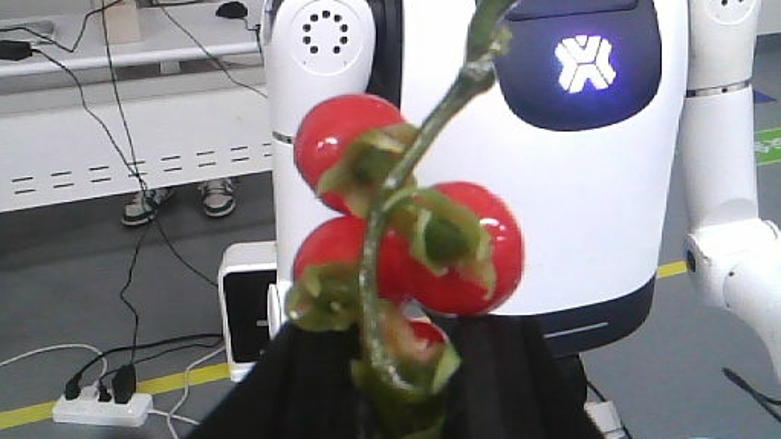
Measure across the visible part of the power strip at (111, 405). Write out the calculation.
Physical span ≈ 22.6 cm
Edges: (57, 403), (150, 408)
Apparent span = √((150 − 57)² + (408 − 403)²) = 93 px
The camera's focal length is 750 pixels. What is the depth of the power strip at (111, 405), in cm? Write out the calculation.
Distance from the camera = focal length × physical span / apparent span = 750 × 22.6 / 93 = 182.3 cm
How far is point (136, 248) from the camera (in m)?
2.54
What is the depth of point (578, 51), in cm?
67.8
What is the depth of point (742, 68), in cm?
81.0
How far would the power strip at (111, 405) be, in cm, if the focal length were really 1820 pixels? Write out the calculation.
Distance from the camera = focal length × physical span / apparent span = 1820 × 22.6 / 93 = 442.3 cm
